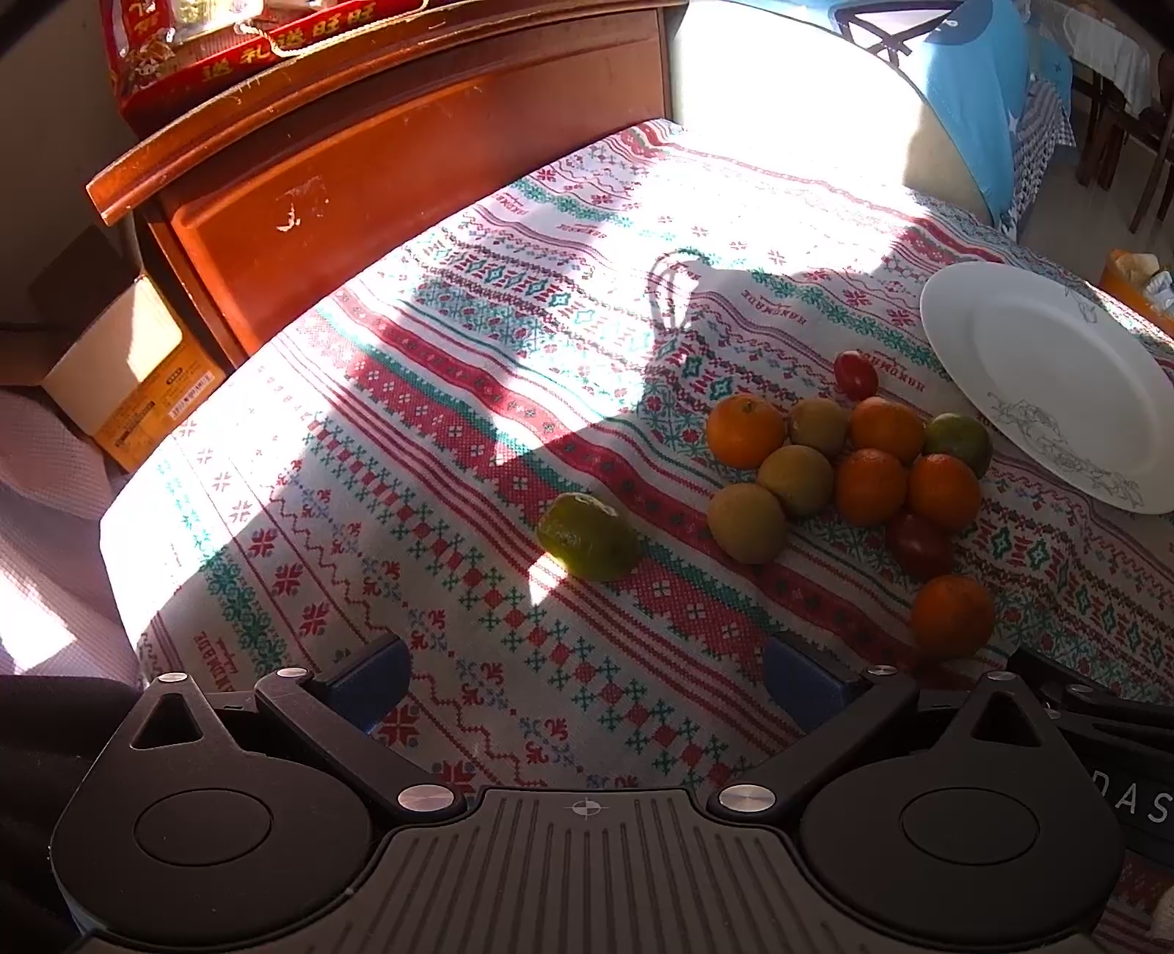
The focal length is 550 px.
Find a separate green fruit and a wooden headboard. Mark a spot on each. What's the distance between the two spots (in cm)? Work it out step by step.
Separate green fruit: pixel (585, 534), depth: about 18.1 cm
Wooden headboard: pixel (320, 164), depth: about 25.1 cm
Offset in the image plane: about 26.7 cm
Depth offset = 25.1 - 18.1 = 7.0 cm
Straight-line distance = sqrt(offset in the image plane^2 + depth offset^2) = sqrt(26.7^2 + 7.0^2) = 27.6 cm
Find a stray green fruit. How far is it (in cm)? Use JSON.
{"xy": [955, 435], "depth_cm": 18.4}
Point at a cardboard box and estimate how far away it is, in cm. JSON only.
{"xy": [132, 376], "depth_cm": 31.2}
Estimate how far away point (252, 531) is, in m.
0.222
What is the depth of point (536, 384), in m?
0.247
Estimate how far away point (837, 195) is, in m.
0.335
